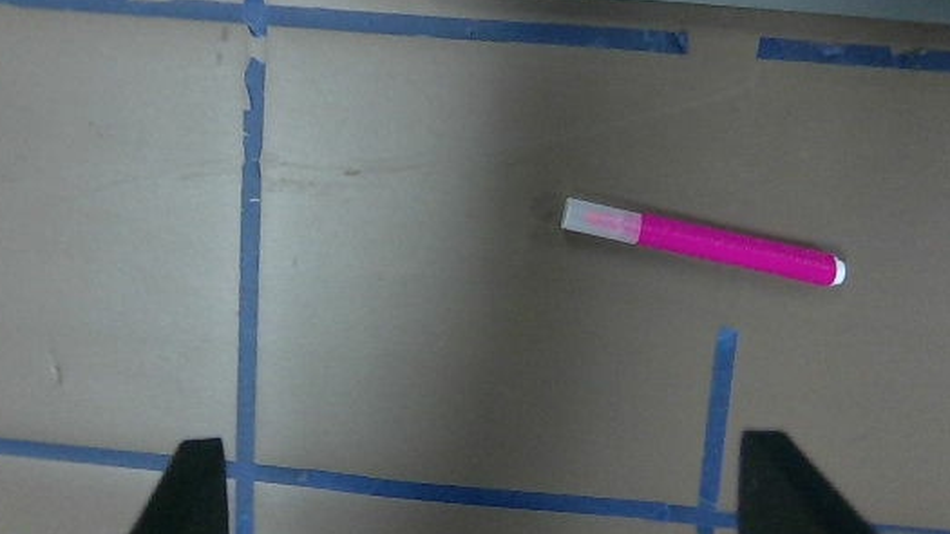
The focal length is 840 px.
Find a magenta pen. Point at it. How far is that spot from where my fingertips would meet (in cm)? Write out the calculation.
Where the fingertips would meet: at (477, 452), depth ≈ 16.0 cm
Magenta pen: at (634, 228), depth ≈ 39.9 cm
Forward = object depth - fingertip depth = 39.9 - 16.0 = 23.9 cm
Right of the fingertips ≈ 9.3 cm
Down from the fingertips ≈ -2.1 cm
Straight-line distance = √(forward² + right² + down²) = √(23.9² + 9.3² + (-2.1)²) = 25.7 cm
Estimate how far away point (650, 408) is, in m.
0.424
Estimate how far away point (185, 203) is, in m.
0.428
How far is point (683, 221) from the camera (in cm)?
40.6
